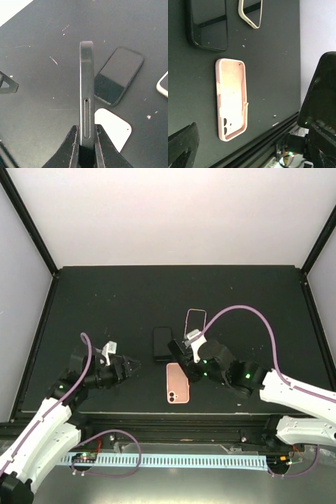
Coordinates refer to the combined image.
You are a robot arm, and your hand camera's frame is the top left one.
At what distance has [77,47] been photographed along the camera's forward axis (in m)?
0.39

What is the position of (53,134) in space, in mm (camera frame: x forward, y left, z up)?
(287, 65, -106)

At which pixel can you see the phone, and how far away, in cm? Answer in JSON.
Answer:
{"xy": [109, 84], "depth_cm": 30.4}

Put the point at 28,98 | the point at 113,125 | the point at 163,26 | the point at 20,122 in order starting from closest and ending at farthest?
the point at 113,125 → the point at 20,122 → the point at 28,98 → the point at 163,26

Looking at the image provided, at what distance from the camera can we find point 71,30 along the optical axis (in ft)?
1.42

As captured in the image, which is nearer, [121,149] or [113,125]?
[121,149]

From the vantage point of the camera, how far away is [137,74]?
0.31 meters

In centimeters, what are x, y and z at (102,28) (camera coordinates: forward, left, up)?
(40.9, -5.6, 16.6)

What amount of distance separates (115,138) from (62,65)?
22.4 centimetres

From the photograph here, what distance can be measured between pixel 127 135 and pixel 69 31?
34.1 centimetres

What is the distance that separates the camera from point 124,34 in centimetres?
38.2

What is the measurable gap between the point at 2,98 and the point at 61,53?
199mm

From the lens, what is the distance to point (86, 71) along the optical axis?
8.0 cm

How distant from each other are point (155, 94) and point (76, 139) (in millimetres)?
262

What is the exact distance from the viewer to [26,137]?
29.4 centimetres

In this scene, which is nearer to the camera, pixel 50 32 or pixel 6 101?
pixel 6 101

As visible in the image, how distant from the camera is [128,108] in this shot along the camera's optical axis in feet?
0.93

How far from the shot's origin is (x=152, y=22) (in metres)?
0.38
